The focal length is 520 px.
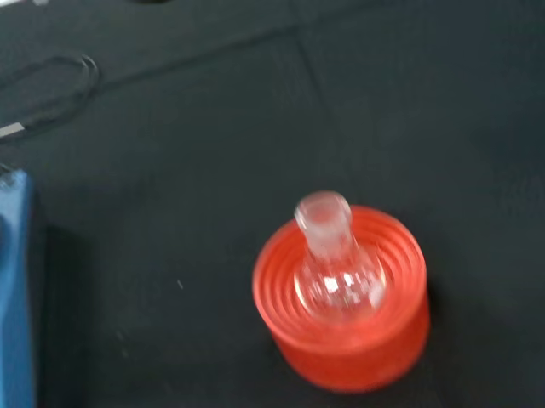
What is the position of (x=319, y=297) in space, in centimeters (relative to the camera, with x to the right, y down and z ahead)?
(2.4, 5.0, 27.7)

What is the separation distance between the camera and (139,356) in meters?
0.336

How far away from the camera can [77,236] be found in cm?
42.5

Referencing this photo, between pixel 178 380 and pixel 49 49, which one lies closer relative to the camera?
pixel 178 380

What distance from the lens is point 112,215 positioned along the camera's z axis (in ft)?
1.413

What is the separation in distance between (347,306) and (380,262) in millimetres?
32

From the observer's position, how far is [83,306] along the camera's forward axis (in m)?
0.375

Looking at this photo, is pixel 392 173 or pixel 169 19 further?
pixel 169 19

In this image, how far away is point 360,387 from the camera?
11.23 inches

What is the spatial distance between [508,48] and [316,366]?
33.4cm

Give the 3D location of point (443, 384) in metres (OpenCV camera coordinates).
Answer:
(0.090, 0.096, 0.280)

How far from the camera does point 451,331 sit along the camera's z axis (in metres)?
0.298

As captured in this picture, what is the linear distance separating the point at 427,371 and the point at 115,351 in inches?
7.74

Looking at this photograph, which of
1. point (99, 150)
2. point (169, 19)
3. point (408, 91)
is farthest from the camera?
point (169, 19)

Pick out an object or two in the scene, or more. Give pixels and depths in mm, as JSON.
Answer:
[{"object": "round-bottom flask", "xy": [335, 264], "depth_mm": 266}]

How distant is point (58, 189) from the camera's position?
0.470m

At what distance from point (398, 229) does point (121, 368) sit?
195 millimetres

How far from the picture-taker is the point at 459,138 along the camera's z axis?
0.395 m
